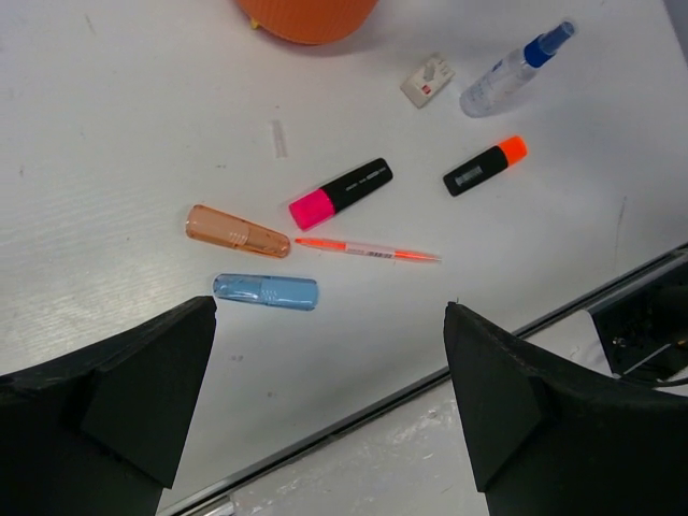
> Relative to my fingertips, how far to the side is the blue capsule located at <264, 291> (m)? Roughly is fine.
left by 0.06m
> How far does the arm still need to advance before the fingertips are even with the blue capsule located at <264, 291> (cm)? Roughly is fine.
about 12cm
